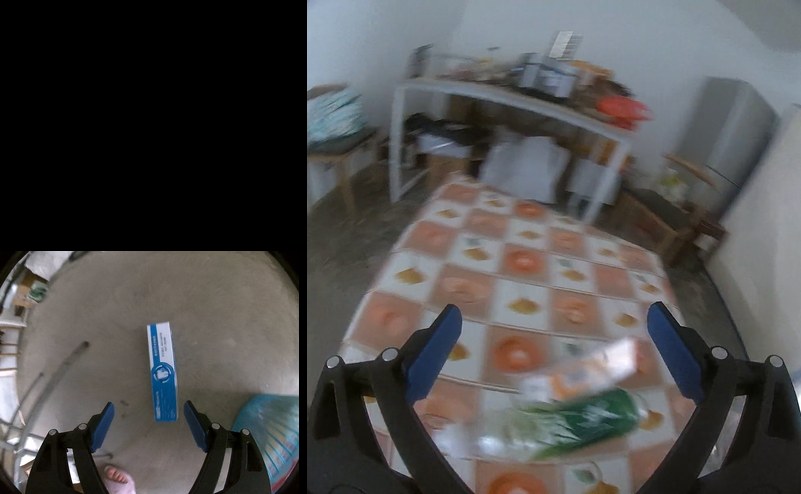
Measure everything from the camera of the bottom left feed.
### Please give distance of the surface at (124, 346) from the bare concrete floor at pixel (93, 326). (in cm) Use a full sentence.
Taking depth into account, the surface at (124, 346) and the bare concrete floor at pixel (93, 326) are 12.6 cm apart.

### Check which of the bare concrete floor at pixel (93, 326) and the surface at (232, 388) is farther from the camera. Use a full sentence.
Out of the bare concrete floor at pixel (93, 326) and the surface at (232, 388), the one further from the camera is the bare concrete floor at pixel (93, 326).

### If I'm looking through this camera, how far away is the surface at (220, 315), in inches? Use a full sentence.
The surface at (220, 315) is at a depth of 7.6 in.

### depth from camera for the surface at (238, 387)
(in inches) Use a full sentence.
The surface at (238, 387) has a depth from the camera of 7.6 in.

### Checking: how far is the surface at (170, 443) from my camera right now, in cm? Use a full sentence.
The camera is separated from the surface at (170, 443) by 23.6 cm.

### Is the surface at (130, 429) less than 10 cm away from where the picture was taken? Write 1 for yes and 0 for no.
0

